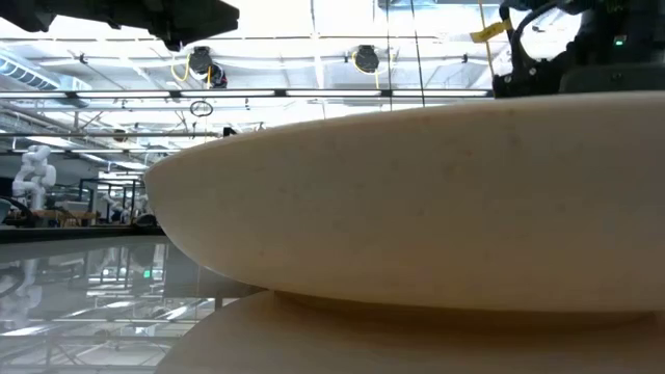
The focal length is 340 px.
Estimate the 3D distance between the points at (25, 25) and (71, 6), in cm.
8.3
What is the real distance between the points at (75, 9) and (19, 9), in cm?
6.7
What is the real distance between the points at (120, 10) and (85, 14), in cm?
3.8
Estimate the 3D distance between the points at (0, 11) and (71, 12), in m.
0.08
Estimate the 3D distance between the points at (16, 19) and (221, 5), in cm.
23.1
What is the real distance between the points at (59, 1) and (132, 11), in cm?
6.9
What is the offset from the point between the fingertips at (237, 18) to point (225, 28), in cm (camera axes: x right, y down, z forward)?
-1.9, 0.7, 1.4
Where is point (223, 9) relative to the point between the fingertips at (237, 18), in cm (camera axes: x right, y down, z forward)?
-0.8, 0.5, -3.0
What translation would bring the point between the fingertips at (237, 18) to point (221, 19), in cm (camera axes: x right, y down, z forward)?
-1.1, 1.4, -2.6
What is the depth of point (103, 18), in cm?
37.9
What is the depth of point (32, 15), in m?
0.35
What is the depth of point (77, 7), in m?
0.37
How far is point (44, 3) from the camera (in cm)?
35.9
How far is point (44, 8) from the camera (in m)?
0.37
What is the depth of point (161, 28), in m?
0.45
